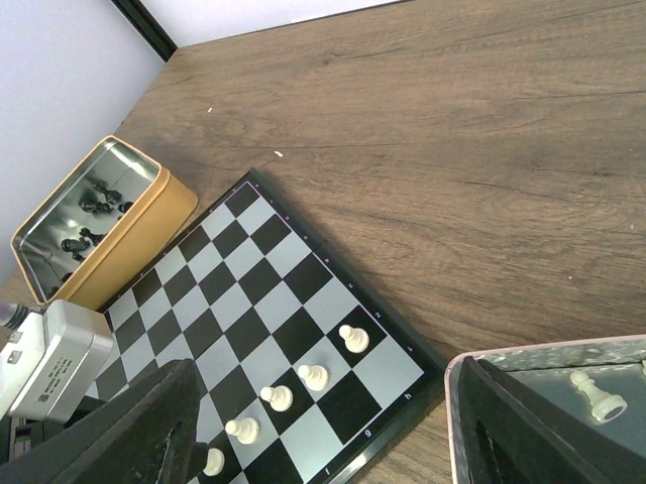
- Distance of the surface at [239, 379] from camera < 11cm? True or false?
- False
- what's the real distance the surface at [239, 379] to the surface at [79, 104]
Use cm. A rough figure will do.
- About 62cm.
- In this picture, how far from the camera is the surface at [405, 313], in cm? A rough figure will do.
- The camera is 27cm from the surface at [405, 313].
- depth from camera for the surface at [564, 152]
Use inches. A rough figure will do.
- About 11in.
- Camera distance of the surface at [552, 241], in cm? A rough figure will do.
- 25cm, roughly.
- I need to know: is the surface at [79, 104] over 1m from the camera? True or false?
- False
